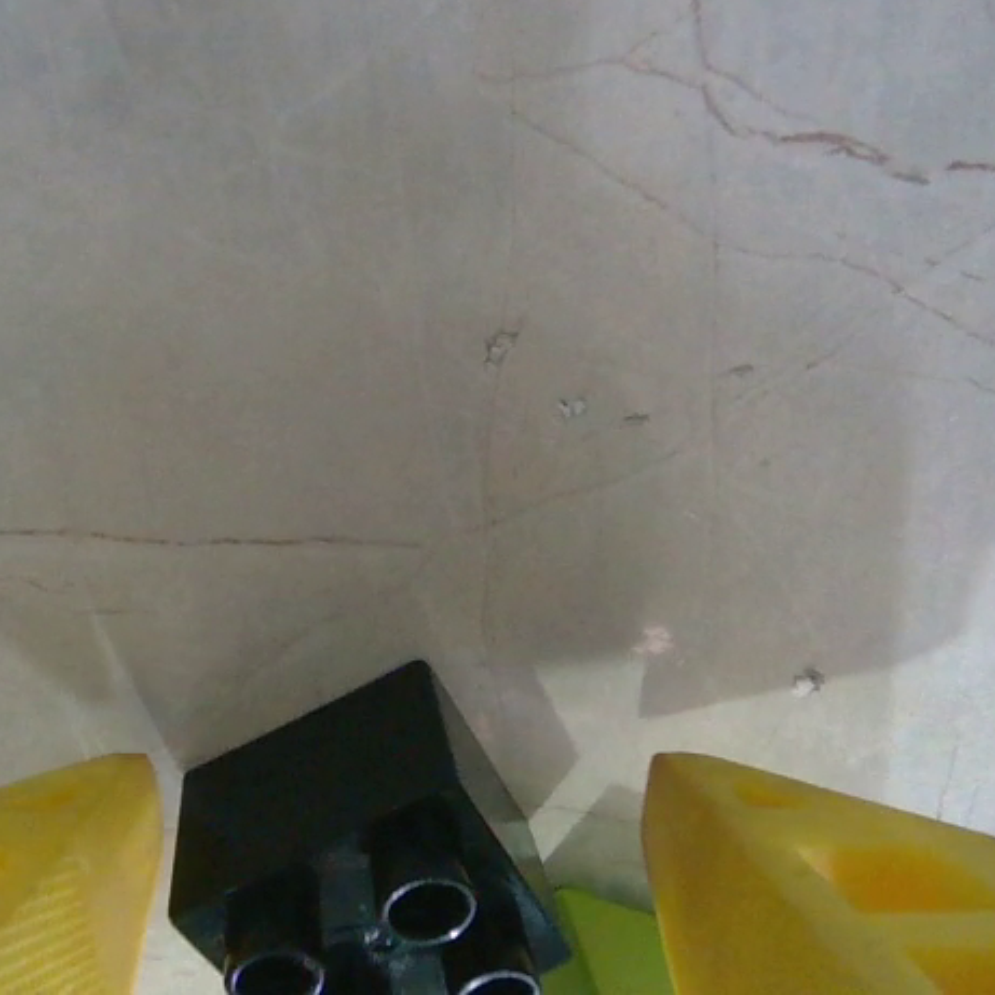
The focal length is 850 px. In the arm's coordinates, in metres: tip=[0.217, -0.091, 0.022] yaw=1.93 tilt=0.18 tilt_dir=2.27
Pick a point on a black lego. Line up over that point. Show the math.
Black lego: pixel (355, 834)
Going straight down, the gripper lands at: (400, 800)
Offset right in the image ≈ -0.006 m
Offset up in the image ≈ 0.009 m (measured parallel to the ground, though from here the point appears below the landing spot)
Image right, in the arm's axes = (cos(yaw), sin(yaw)) = (cos(1.93), sin(1.93)) = (-0.352, 0.936)
Image up, in the arm's axes = (-sin(yaw), cos(yaw)) = (-0.936, -0.352)
Move = offset right × image right + offset up × image up = -0.006 × (-0.352, 0.936) + 0.009 × (-0.936, -0.352) = (-0.006, -0.009) m
Target = tip + move = (0.217, -0.091) + (-0.006, -0.009) = (0.211, -0.100) m
Distance to move = √((-0.006)² + (-0.009)²) = 0.011 m
Already lined up (within 0.02 m)? 0.011 < 0.02, so yes
